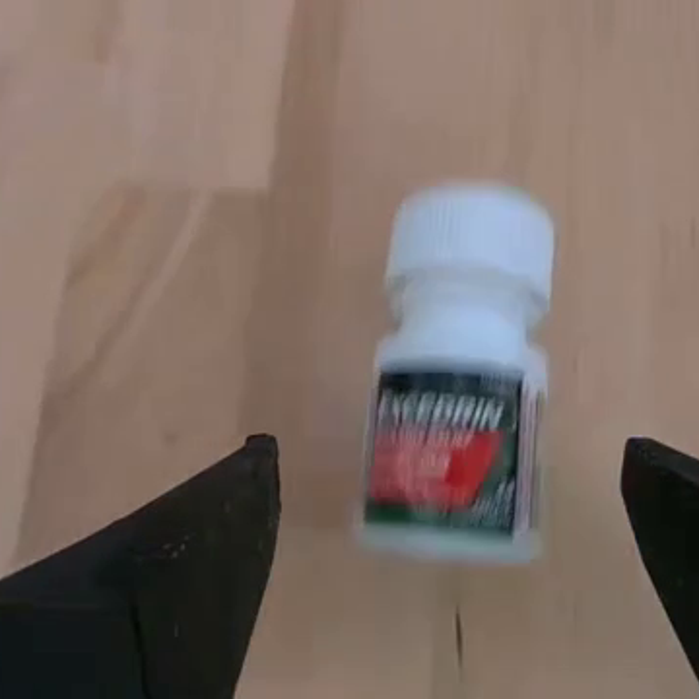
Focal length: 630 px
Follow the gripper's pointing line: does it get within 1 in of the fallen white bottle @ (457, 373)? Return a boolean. True
